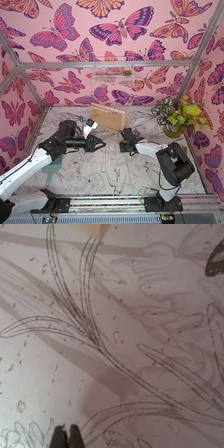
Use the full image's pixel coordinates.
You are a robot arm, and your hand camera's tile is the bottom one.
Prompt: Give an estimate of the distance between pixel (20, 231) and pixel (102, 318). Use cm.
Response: 7.2 centimeters

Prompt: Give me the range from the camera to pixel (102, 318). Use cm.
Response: It's about 11.4 centimeters away.

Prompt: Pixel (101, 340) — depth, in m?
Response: Close to 0.115 meters.

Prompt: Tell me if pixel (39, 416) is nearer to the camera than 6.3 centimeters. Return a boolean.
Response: false

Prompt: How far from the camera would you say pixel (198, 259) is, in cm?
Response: It's 11.8 centimeters away.

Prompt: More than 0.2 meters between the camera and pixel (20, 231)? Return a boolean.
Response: false

